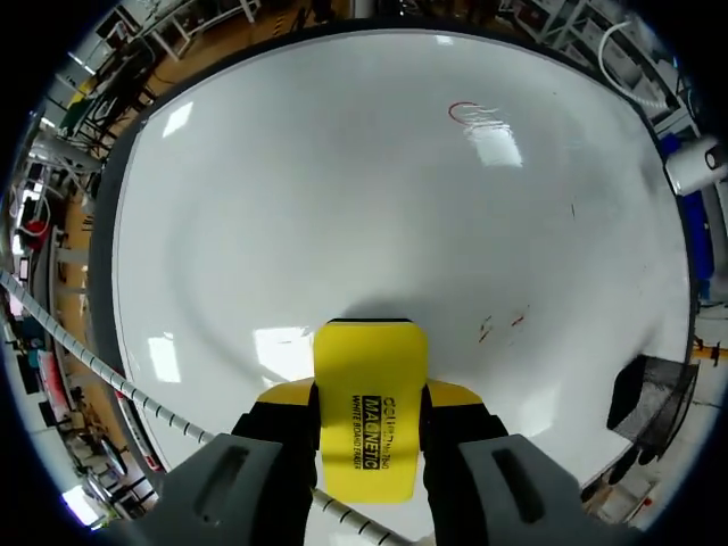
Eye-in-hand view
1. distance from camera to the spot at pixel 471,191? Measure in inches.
5.5 inches
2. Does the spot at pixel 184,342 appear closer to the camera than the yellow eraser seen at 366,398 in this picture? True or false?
False
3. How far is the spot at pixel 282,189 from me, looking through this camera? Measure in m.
0.144 meters
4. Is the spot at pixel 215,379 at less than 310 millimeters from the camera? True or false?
True
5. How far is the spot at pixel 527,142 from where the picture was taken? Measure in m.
0.140 meters
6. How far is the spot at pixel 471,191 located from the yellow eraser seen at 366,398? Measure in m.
0.135 meters
